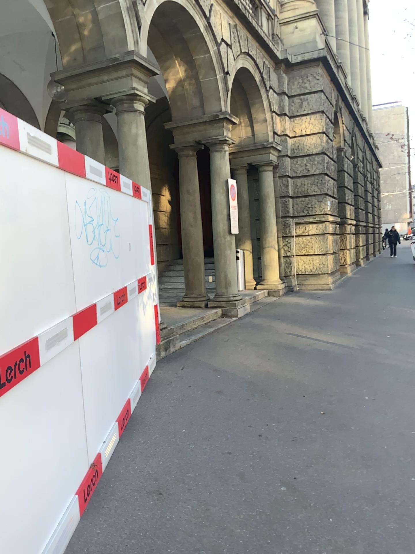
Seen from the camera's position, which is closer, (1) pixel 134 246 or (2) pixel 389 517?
(2) pixel 389 517

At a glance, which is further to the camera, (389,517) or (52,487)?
(389,517)

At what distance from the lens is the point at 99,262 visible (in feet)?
10.9

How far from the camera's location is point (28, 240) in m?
2.10

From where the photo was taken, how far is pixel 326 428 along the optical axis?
359cm

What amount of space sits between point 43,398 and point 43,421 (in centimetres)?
11

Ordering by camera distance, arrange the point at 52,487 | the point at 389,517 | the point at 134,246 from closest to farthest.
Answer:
1. the point at 52,487
2. the point at 389,517
3. the point at 134,246

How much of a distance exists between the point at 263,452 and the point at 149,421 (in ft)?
3.56

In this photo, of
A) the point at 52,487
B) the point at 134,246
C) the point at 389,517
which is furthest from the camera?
the point at 134,246

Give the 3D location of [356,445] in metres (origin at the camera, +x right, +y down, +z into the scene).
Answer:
(1.08, 1.25, 3.29)

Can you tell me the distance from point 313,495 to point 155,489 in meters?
0.96

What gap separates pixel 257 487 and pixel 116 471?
944 millimetres

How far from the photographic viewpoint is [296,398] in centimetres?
424

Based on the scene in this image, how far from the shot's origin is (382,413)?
12.6 feet

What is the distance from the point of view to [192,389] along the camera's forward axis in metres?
4.63

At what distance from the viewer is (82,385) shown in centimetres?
279

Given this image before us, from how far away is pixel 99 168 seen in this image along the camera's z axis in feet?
11.2

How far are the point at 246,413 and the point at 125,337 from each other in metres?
1.24

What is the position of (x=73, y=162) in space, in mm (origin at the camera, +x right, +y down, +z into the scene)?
(-819, -668, 2822)

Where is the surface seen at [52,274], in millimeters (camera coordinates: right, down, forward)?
(-801, 20, 2373)

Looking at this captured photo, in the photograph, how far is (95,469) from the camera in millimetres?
2791

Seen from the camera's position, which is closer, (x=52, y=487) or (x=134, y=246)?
(x=52, y=487)

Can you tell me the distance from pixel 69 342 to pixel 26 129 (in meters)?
1.15
